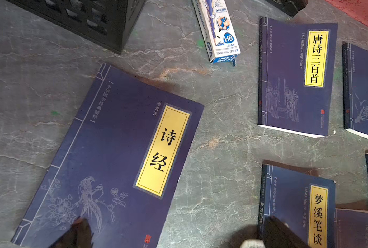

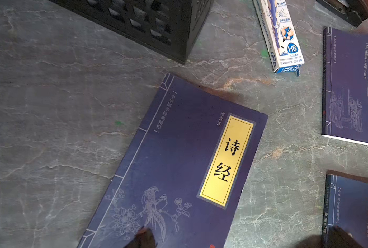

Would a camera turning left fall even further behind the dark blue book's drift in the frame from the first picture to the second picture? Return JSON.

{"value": "yes"}

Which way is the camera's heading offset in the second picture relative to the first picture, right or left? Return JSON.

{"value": "left"}

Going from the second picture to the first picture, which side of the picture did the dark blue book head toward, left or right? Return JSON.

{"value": "left"}

